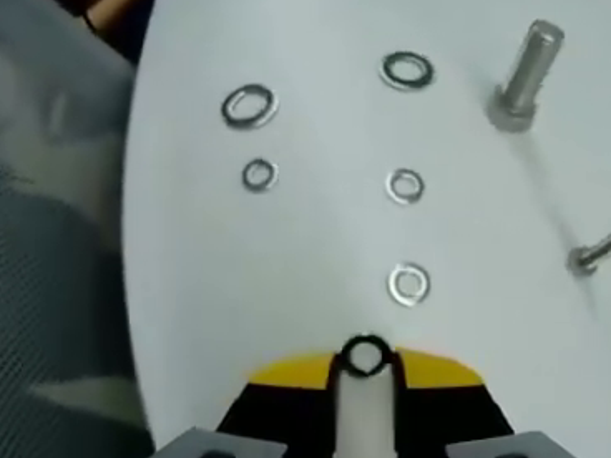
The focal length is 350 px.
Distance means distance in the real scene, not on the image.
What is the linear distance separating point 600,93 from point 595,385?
8.18 inches

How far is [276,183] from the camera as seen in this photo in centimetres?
18.0

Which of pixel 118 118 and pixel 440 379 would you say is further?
pixel 118 118

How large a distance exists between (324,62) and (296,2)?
0.087 m

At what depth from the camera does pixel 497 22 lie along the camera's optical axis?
0.714 ft

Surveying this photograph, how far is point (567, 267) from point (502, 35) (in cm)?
18.6

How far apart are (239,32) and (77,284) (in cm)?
21.1

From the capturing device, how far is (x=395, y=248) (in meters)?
0.159

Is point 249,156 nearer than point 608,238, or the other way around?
point 608,238

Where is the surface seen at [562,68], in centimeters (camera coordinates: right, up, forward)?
(19.0, 11.9, 19.2)

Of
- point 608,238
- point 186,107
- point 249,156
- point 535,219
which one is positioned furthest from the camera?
point 186,107

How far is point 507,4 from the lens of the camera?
22.9 centimetres

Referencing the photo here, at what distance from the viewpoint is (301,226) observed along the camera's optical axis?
6.66 inches

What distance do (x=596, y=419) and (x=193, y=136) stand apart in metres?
0.272

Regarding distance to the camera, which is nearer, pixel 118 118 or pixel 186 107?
pixel 186 107

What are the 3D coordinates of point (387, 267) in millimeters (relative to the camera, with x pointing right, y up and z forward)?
(37, -18, 156)

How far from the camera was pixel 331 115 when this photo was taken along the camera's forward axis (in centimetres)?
19.4

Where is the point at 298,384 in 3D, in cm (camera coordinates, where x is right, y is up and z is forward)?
(-0.3, -4.1, 8.6)

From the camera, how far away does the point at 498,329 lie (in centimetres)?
13.7

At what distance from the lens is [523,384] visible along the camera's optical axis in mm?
125

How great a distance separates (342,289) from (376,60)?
150mm

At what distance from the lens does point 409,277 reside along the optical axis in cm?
15.3

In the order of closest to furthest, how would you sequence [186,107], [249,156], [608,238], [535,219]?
[608,238]
[535,219]
[249,156]
[186,107]
